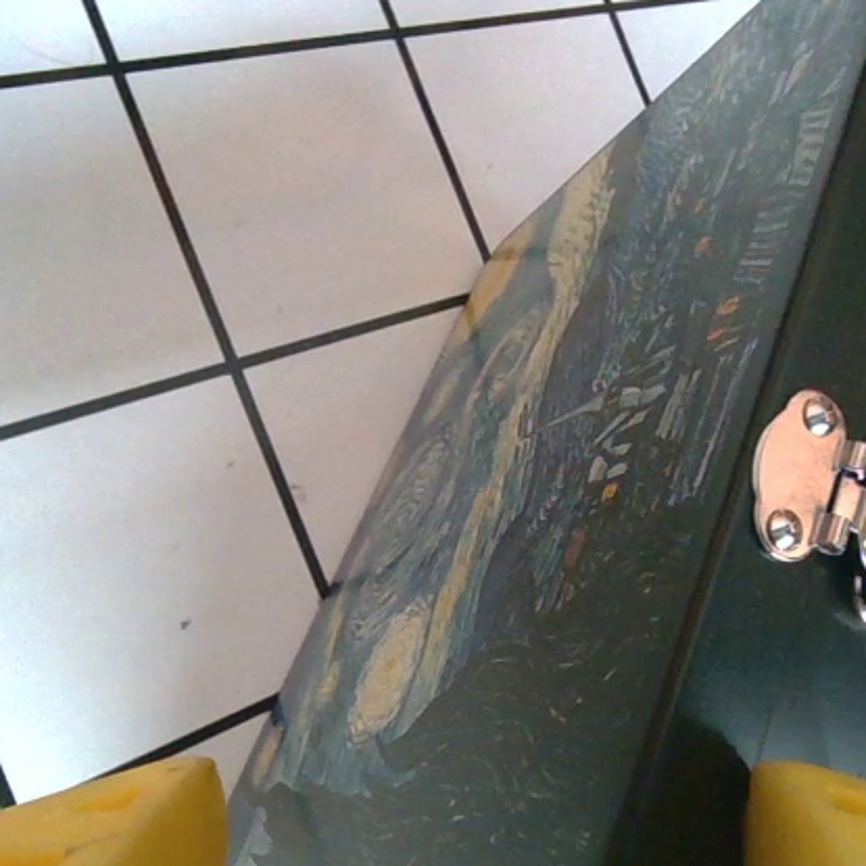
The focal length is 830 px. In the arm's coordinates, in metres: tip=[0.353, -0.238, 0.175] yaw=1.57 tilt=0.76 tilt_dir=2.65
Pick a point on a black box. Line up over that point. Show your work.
Black box: at (599, 622)
Where the gripper would land: (246, 716)
Error right in the picture ≈ 0.021 m
Error up in the picture ≈ 0.021 m
Picture right, in the arm's axes = (cos(yaw), sin(yaw)) = (cos(1.57), sin(1.57)) = (0.001, 1.000)
Picture up, in the arm's axes = (-sin(yaw), cos(yaw)) = (-1.000, 0.001)
Move = error right × picture right + error up × picture up = 0.021 × (0.001, 1.000) + 0.021 × (-1.000, 0.001) = (-0.021, 0.021) m
Target = tip + move = (0.353, -0.238) + (-0.021, 0.021) = (0.332, -0.217) m
Distance to move = √((-0.021)² + 0.021²) = 0.030 m
Lined up to begin with (within 0.02 m)? 0.030 ≥ 0.02, so no
